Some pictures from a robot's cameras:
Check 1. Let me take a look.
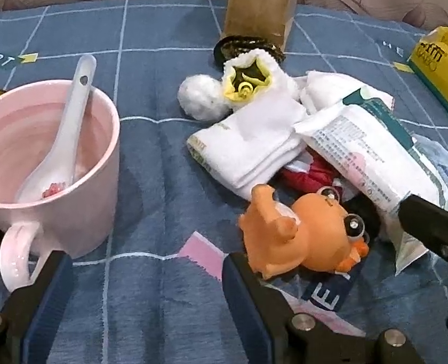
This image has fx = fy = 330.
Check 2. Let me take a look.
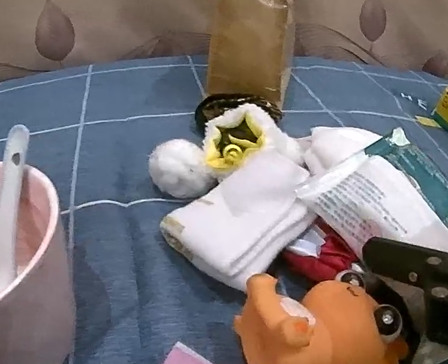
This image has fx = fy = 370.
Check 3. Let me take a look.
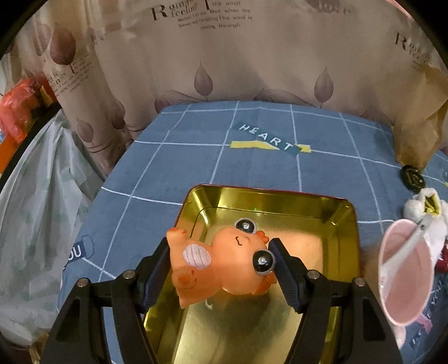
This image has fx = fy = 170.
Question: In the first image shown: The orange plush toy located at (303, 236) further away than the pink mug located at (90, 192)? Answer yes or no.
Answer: Yes

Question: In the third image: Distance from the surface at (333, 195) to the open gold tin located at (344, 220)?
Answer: The distance is about 0.062 meters.

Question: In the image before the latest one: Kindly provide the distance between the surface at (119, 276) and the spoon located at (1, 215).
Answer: Roughly 0.077 meters.

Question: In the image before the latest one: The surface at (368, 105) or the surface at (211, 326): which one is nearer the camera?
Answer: The surface at (211, 326) is closer.

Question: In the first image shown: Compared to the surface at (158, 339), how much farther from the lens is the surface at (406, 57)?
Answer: About 0.276 meters further away.

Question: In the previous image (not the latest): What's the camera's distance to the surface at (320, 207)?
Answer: 0.190 meters.

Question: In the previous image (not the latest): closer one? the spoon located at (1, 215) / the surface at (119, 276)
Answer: The spoon located at (1, 215), by the look of it.

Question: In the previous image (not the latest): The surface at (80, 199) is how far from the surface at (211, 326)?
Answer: Roughly 0.132 meters in a straight line.

